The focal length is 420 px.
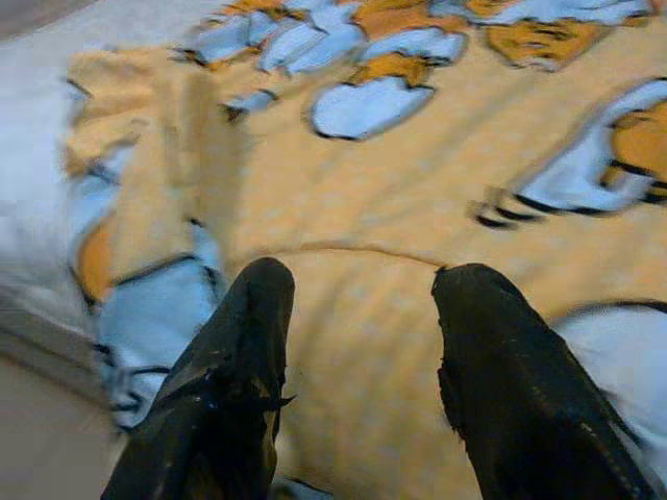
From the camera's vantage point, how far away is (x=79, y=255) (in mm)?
371

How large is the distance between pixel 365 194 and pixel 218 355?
0.272 metres

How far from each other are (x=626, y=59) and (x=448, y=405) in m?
0.418

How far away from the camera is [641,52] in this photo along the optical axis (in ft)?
1.235

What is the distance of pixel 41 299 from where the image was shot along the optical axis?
0.473 m

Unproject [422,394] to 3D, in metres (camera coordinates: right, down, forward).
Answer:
(0.055, 0.091, 0.256)

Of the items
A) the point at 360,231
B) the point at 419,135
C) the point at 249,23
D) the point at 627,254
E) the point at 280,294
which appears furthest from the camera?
the point at 249,23

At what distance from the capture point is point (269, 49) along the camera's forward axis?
592mm

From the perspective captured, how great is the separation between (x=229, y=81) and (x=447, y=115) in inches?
12.03

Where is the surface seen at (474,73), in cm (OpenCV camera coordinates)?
(14.1, -17.0, 41.3)

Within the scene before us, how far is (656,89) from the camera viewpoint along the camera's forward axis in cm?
32.9

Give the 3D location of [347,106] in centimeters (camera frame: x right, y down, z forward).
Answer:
(1.6, -14.0, 42.4)

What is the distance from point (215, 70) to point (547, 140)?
0.459m

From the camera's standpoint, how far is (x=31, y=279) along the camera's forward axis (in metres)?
0.472

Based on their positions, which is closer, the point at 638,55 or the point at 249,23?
the point at 638,55

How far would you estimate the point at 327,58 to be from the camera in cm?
51.9

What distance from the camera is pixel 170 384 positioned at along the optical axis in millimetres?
66

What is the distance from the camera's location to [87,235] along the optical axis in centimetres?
37.3

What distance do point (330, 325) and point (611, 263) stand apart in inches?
6.83

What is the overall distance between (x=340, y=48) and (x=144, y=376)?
441mm

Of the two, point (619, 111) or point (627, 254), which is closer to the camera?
point (627, 254)

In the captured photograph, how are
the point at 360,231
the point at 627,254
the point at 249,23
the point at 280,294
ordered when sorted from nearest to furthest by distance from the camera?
the point at 280,294, the point at 627,254, the point at 360,231, the point at 249,23

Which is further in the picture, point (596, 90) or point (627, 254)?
point (596, 90)
